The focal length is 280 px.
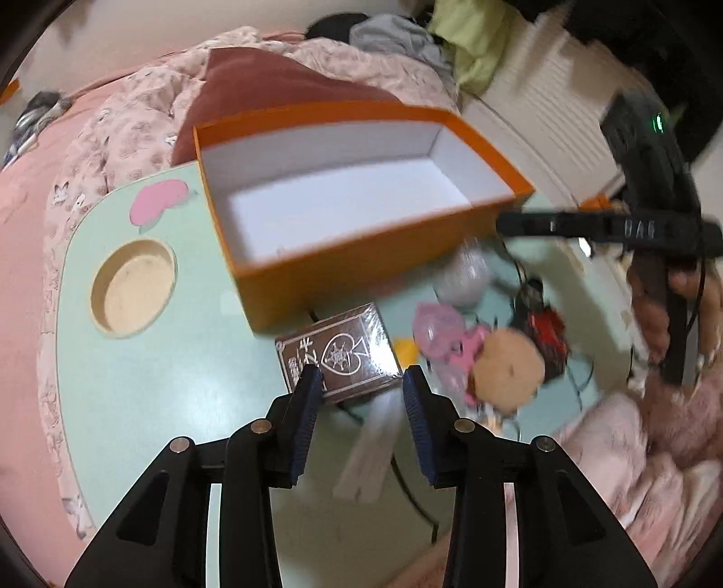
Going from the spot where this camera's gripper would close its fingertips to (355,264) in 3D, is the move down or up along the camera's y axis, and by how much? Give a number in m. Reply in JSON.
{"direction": "up", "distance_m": 0.054}

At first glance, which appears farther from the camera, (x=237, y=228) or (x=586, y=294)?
(x=586, y=294)

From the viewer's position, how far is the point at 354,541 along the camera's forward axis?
109 millimetres

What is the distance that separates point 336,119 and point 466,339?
0.196m

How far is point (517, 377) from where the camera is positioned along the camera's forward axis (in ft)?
0.480

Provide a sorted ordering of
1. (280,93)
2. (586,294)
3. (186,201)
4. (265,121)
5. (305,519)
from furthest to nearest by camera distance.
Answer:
(586,294)
(280,93)
(186,201)
(265,121)
(305,519)

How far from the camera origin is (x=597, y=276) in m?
0.292

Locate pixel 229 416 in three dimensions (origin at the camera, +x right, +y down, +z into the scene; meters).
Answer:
(-0.069, 0.060, 0.128)

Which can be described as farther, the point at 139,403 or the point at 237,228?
the point at 237,228

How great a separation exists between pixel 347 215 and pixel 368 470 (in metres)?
0.175

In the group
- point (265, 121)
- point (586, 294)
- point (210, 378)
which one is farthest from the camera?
point (586, 294)

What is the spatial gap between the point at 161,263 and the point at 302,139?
0.467 ft

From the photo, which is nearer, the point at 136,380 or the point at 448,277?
the point at 136,380

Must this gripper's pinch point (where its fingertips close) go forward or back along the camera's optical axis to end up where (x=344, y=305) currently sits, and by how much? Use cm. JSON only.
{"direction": "forward", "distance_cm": 4.2}

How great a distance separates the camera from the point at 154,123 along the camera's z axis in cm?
33.1

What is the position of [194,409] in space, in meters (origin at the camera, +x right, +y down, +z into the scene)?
(-0.089, 0.057, 0.124)

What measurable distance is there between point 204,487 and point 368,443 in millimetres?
98

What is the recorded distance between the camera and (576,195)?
57.1 centimetres

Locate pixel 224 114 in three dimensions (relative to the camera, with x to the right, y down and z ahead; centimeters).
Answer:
(-14.2, -19.9, 21.7)

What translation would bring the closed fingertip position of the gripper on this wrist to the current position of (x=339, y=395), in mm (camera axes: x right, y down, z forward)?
(-9, 7, -9)

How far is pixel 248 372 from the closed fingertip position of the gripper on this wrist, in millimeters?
62

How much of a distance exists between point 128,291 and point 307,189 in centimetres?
16.0

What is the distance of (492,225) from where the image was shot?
207 millimetres

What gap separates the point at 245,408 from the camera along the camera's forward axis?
13.2 centimetres

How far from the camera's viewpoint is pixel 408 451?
0.462 feet

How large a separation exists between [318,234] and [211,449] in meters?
0.156

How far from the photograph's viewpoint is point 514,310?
19.0 centimetres
